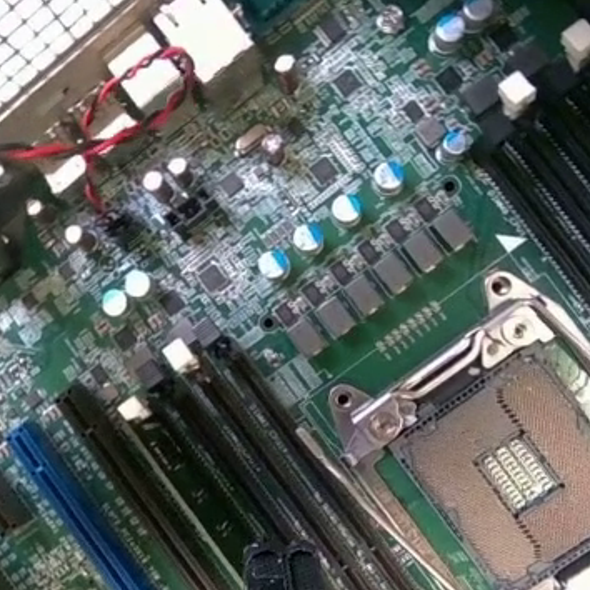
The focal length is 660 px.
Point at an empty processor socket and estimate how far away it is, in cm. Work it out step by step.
Pixel: (525, 477)
Edge pixels: (457, 390), (580, 552)
Apparent size = √((580 − 457)² + (552 − 390)²) = 203 px
Physical size ≈ 5.8 cm
Depth = focal length × physical size / apparent size = 660 × 5.8 / 203 = 18.9 cm
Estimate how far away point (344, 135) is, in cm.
19.6
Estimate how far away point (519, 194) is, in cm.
18.4
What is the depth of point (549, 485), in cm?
19.1
